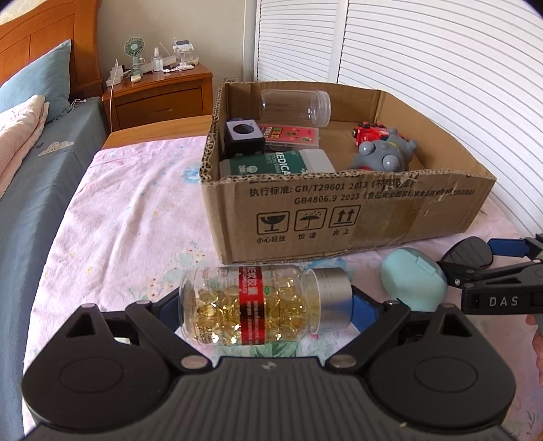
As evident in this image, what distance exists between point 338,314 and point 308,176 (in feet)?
0.245

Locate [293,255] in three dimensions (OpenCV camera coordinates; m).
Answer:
(0.018, 0.020, 0.185)

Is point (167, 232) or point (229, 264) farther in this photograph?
point (167, 232)

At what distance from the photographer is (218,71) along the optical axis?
1.236m

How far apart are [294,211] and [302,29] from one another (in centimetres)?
98.3

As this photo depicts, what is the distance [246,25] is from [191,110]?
656mm

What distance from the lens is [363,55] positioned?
0.547m

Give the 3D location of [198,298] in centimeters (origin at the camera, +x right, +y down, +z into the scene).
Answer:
(-3.4, 3.5, 11.9)

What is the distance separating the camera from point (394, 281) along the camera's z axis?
0.164m

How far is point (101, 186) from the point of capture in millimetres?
247

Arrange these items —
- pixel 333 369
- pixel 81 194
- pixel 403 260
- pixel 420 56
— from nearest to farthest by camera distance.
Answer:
pixel 333 369
pixel 403 260
pixel 81 194
pixel 420 56

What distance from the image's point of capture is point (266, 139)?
26.8 centimetres

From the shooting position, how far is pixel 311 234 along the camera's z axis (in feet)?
0.561

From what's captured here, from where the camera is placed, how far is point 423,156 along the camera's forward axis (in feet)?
0.875

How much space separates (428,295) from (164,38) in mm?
1461

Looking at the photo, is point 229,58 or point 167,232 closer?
point 167,232

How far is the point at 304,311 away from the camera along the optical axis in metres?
0.116

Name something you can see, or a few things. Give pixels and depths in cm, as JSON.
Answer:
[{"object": "capsule bottle", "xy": [248, 305], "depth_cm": 11.5}, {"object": "cardboard box", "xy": [339, 204], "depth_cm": 15.4}]
